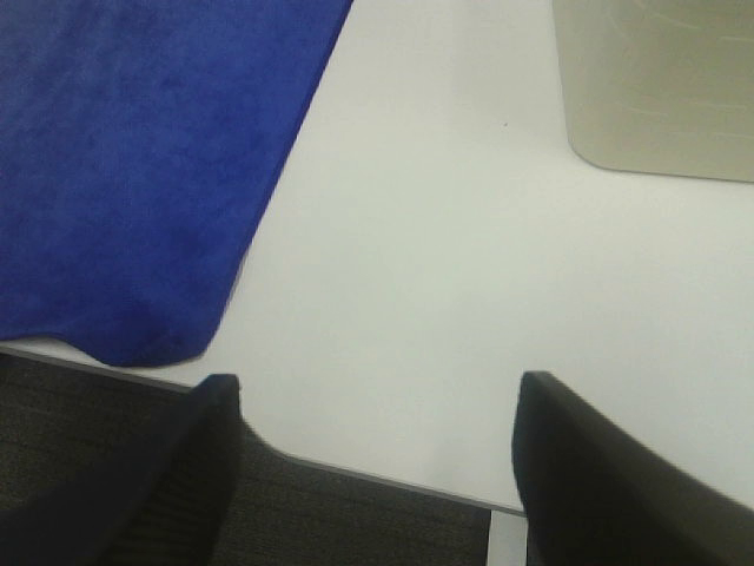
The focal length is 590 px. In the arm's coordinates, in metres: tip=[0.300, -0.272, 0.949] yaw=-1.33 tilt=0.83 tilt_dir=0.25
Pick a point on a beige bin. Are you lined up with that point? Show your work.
Beige bin: pixel (657, 71)
Going straight down, the gripper lands at: (369, 545)
Error right in the picture ≈ 0.158 m
Error up in the picture ≈ 0.217 m
Picture right, in the arm's axes = (cos(yaw), sin(yaw)) = (cos(-1.33), sin(-1.33)) = (0.238, -0.971)
Picture up, in the arm's axes = (-sin(yaw), cos(yaw)) = (0.971, 0.238)
Move = error right * picture right + error up * picture up = 0.158 * (0.238, -0.971) + 0.217 * (0.971, 0.238) = (0.248, -0.102) m
Target = tip + move = (0.300, -0.272) + (0.248, -0.102) = (0.548, -0.374) m
Distance to move = sqrt(0.248^2 + (-0.102)^2) = 0.268 m
Lined up (within 0.02 m)? 0.268 >= 0.02, so no
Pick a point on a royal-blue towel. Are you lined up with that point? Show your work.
Royal-blue towel: pixel (153, 112)
Going straight down, the gripper lands at: (369, 545)
Error right in the picture ≈ -0.158 m
Error up in the picture ≈ 0.264 m
Picture right, in the arm's axes = (cos(yaw), sin(yaw)) = (cos(-1.33), sin(-1.33)) = (0.238, -0.971)
Picture up, in the arm's axes = (-sin(yaw), cos(yaw)) = (0.971, 0.238)
Move = error right * picture right + error up * picture up = -0.158 * (0.238, -0.971) + 0.264 * (0.971, 0.238) = (0.219, 0.216) m
Target = tip + move = (0.300, -0.272) + (0.219, 0.216) = (0.519, -0.056) m
Distance to move = sqrt(0.219^2 + 0.216^2) = 0.308 m
Lined up (within 0.02 m)? 0.308 >= 0.02, so no
